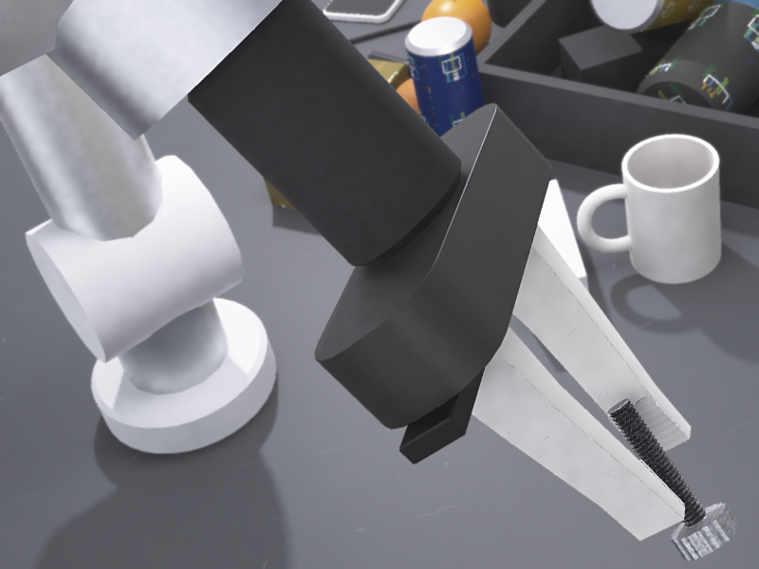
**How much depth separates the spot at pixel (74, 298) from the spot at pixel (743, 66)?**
It's 191 millimetres deeper.

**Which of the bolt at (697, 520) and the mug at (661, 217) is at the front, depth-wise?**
the bolt

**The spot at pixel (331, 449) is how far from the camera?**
Close to 871 millimetres.

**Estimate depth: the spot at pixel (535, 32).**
The camera is 1113 millimetres from the spot at pixel (535, 32).

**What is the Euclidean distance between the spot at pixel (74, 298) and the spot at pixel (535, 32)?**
Best guess: 505 millimetres.

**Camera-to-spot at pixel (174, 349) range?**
Approximately 868 millimetres.

